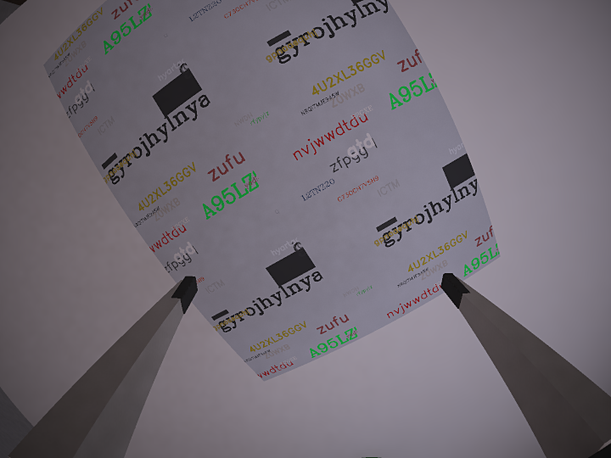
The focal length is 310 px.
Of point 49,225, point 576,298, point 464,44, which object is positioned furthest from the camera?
point 576,298

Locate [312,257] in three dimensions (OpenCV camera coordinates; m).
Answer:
(0.005, 0.018, 0.196)

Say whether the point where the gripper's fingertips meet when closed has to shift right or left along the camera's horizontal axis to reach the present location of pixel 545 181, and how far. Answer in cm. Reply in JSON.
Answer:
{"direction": "right", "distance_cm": 17.3}

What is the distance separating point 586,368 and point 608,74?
0.367 m

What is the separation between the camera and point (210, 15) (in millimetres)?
145

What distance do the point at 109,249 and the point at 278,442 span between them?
24.2cm

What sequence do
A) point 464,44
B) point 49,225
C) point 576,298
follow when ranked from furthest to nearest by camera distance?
point 576,298, point 49,225, point 464,44

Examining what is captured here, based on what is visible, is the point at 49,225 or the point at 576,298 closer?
the point at 49,225

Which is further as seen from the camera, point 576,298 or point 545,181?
point 576,298

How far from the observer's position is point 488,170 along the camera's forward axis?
0.181 metres

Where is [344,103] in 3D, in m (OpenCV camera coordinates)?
(0.022, -0.071, 0.166)

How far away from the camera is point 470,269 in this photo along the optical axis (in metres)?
0.204

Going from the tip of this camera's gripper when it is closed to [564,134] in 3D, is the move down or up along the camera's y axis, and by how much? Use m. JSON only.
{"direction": "up", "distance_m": 0.096}

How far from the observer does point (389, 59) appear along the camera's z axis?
15.7cm

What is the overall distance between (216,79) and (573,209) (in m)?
0.285

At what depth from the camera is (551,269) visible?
0.210m

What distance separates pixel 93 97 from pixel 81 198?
6.9 cm

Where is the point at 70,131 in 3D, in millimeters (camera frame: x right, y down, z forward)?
(-158, -66, 161)

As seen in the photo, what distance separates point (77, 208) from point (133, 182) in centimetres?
5.4

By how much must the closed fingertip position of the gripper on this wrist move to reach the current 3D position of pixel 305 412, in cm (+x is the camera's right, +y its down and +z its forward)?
(-0.7, 14.2, 11.7)

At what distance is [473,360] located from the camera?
0.778ft

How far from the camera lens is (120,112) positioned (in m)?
0.160

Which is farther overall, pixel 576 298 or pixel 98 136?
pixel 576 298

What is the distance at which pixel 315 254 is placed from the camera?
0.195 metres

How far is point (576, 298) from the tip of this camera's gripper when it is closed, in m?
0.287

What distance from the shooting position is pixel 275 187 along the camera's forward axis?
0.180 metres

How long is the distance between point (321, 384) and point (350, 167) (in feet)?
0.572
